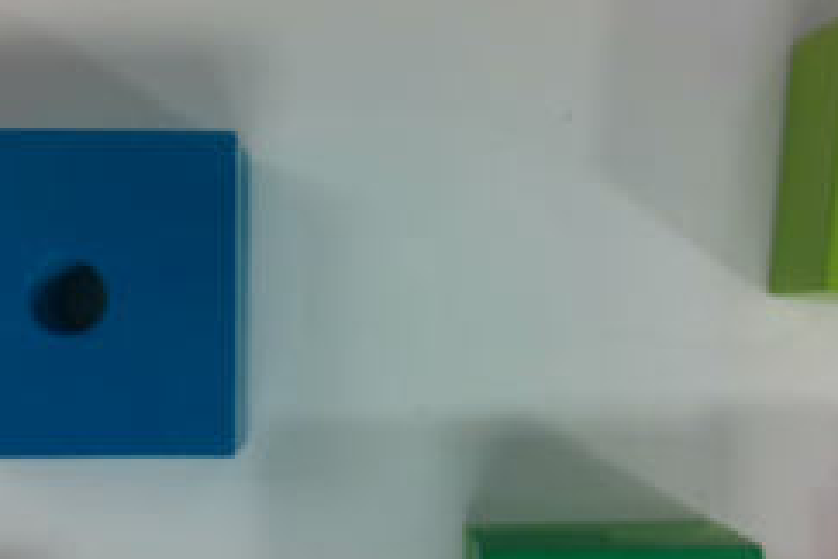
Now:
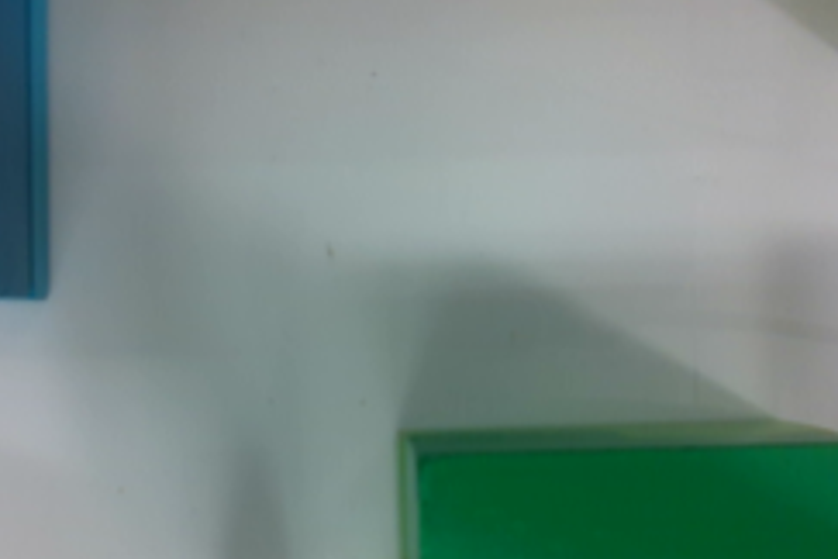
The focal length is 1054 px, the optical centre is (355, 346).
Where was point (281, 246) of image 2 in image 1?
[391, 406]
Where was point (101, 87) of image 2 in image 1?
[280, 308]
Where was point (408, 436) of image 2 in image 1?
[473, 533]
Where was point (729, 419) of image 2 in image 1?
[679, 519]
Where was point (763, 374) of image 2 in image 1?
[702, 490]
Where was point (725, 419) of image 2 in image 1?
[677, 519]
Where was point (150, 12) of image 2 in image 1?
[311, 261]
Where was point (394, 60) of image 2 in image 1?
[464, 290]
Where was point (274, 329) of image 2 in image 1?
[386, 459]
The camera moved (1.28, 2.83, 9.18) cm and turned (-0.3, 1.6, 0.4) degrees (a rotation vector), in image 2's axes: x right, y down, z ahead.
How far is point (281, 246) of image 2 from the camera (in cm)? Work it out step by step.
Match in image 1: (391, 406)
Lens distortion: small
Corrected for the turn = (391, 406) rotated by (0.3, -1.6, -0.4) degrees = (362, 400)
Parallax in y = 400 - 246 = 154 px
Pixels from centre = 400 - 346 = 54 px
Depth = (focal length · move down - pixels from centre · move ahead) / parallax = (1054 · 2.83 - 54 · 9.18) / 154 = (2982.82 - 495.72) / 154 = 2487.1 / 154 = 16.1 cm
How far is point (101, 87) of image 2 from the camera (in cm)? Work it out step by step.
Match in image 1: (280, 308)
Lens distortion: small
Corrected for the turn = (280, 308) rotated by (0.3, -1.6, -0.4) degrees = (250, 303)
Parallax in y = 303 - 87 = 216 px
Pixels from centre = 303 - 346 = -43 px
Depth = (focal length · move down - pixels from centre · move ahead) / parallax = (1054 · 2.83 - (-43) · 9.18) / 216 = (2982.82 - (-394.74)) / 216 = 3377.56 / 216 = 15.6 cm
